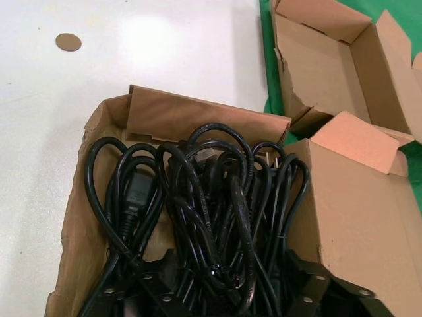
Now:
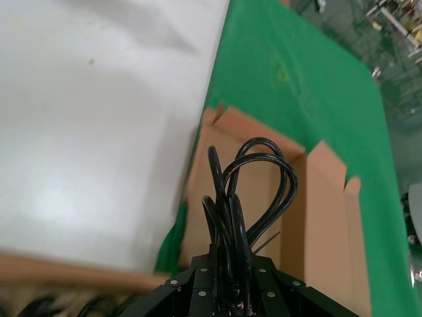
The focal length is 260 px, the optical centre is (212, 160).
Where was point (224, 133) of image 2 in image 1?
[287, 17]
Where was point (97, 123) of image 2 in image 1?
[173, 16]
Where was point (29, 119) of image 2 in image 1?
[115, 14]
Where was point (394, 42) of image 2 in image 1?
out of view
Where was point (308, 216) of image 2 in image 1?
[392, 75]
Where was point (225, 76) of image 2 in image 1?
out of view
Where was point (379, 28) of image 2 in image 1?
out of view
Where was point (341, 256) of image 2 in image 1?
out of view
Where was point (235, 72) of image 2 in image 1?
out of view
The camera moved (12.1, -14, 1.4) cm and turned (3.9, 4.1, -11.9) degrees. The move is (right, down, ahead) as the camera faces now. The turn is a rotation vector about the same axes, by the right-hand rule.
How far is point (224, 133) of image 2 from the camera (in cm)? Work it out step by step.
Match in image 1: (287, 17)
Lens distortion: small
Without the rotation = (287, 17) rotated by (-3.9, -4.1, 11.9) degrees = (290, 57)
Disparity in y = 57 - 133 = -76 px
Pixels from centre = 57 - 160 = -103 px
Depth = (focal length × move down - pixels from centre × move ahead) / disparity = (260 × (-14) - (-103) × 1.4) / (-76) = (-3640 - (-144.2)) / (-76) = -3495.8 / (-76) = 46.0 cm
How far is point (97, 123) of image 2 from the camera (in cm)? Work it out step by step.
Match in image 1: (173, 16)
Lens distortion: small
Without the rotation = (173, 16) rotated by (-3.9, -4.1, 11.9) degrees = (184, 30)
Disparity in y = 30 - 123 = -93 px
Pixels from centre = 30 - 160 = -130 px
Depth = (focal length × move down - pixels from centre × move ahead) / disparity = (260 × (-14) - (-130) × 1.4) / (-93) = (-3640 - (-182)) / (-93) = -3458 / (-93) = 37.2 cm
